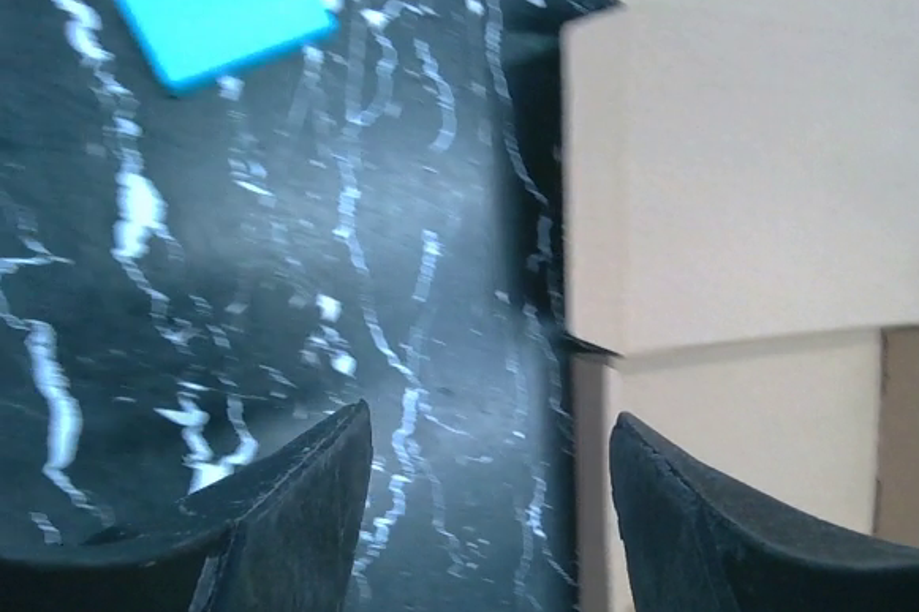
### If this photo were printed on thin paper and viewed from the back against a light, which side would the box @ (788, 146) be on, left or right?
left

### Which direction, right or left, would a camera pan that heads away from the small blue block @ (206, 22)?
right

